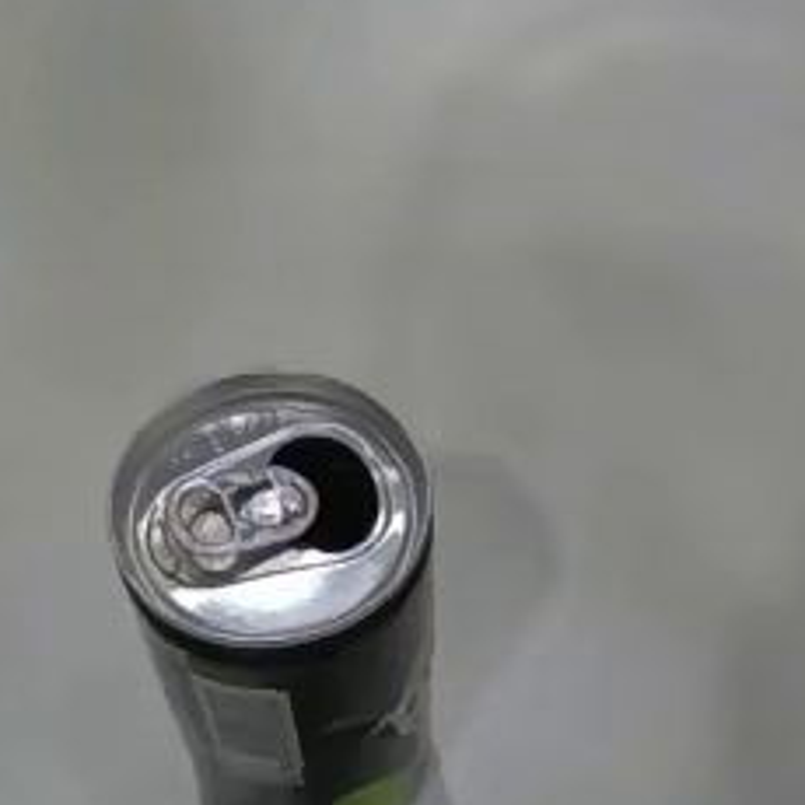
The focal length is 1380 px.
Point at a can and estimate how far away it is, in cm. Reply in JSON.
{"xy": [281, 568], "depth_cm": 21.8}
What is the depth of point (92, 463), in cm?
35.3
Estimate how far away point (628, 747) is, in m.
0.306
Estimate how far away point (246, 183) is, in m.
0.400
